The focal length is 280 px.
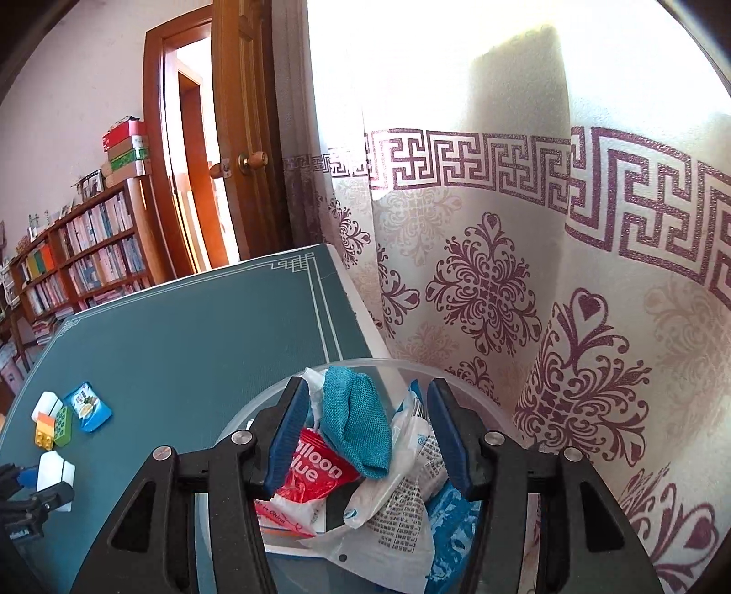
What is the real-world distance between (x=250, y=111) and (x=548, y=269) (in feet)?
3.092

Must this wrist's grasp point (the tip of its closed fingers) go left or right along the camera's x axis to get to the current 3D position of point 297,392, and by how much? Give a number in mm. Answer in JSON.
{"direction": "left", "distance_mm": 28}

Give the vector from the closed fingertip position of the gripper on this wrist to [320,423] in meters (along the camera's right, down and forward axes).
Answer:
(-0.027, 0.027, 0.018)

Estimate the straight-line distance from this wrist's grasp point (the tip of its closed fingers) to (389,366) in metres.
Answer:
0.111

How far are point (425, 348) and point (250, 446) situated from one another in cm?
23.0

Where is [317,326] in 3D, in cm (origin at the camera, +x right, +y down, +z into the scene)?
(-6.1, 2.1, 34.8)

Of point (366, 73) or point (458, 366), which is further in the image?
point (458, 366)

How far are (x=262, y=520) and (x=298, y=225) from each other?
40.06 inches

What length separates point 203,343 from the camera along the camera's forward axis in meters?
0.333

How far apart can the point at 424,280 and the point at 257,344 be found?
8.39 inches

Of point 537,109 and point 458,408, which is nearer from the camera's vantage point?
point 458,408

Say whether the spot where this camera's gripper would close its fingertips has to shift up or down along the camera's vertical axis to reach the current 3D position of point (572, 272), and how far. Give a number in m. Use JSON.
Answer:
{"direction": "up", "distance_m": 0.053}

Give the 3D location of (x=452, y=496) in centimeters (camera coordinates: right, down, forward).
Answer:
(5.4, 11.7, 14.1)

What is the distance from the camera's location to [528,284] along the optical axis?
0.195m

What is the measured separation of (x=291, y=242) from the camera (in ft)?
3.520

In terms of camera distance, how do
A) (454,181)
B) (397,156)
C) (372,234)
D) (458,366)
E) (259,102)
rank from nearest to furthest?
(397,156), (454,181), (458,366), (372,234), (259,102)

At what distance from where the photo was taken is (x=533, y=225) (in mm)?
171

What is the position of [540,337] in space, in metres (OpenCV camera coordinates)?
(0.136, 0.022, 0.189)

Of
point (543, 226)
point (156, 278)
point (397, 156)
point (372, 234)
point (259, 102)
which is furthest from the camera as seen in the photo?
point (156, 278)

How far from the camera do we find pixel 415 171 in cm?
19.5

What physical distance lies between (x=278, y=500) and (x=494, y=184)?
0.267m

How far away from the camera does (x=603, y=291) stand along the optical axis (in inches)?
3.45

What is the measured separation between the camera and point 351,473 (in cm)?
14.5

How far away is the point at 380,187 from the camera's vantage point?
8.03 inches

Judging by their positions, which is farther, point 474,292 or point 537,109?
point 474,292

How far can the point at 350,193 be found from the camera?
39.4 cm

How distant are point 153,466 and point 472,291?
27.5 cm
